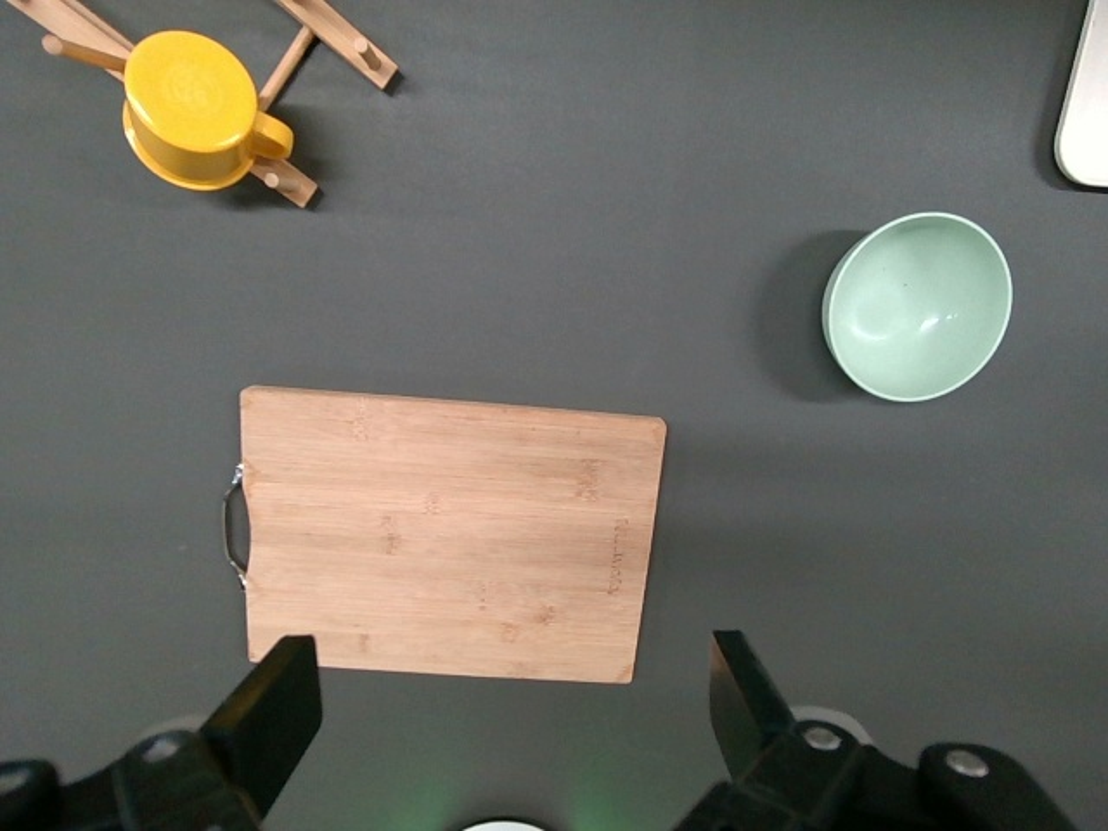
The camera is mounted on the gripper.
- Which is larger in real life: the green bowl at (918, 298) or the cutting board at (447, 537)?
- The cutting board.
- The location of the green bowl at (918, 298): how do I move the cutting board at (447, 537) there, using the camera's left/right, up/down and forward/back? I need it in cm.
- Right 37.2 centimetres, up 19.1 centimetres and back 2.9 centimetres.
